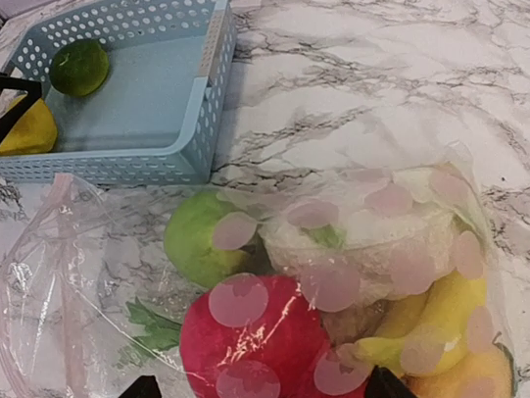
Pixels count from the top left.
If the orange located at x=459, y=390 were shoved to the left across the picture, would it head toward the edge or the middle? The middle
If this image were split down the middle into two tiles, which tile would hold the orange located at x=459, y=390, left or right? Right
